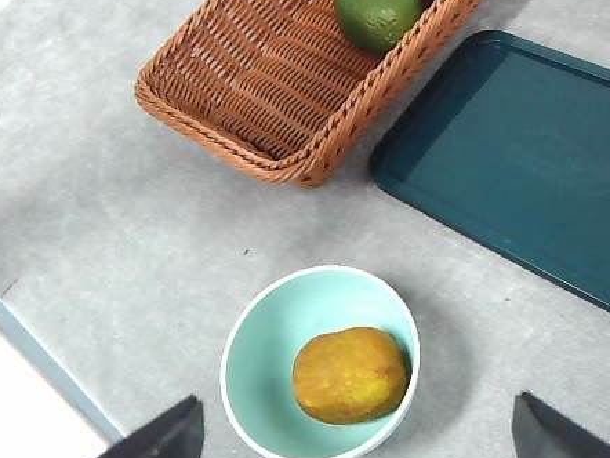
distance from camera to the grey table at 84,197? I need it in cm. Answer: 56.4
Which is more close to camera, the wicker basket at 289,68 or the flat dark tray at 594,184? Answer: flat dark tray
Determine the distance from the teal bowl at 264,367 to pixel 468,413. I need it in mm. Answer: 130
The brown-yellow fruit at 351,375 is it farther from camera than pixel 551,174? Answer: no
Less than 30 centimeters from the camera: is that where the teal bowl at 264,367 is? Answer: no
